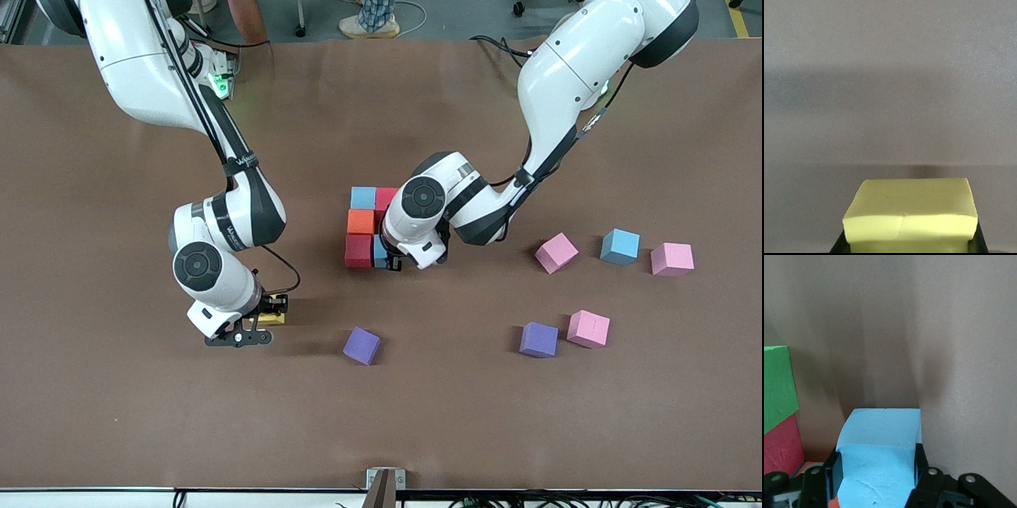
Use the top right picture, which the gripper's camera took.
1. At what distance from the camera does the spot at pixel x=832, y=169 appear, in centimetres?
It's roughly 23.7 cm from the lens.
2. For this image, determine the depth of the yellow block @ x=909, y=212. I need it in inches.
Looks like 5.2 in.
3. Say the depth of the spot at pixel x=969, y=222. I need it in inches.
About 5.0 in.
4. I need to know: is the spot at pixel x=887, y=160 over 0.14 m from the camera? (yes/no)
Yes
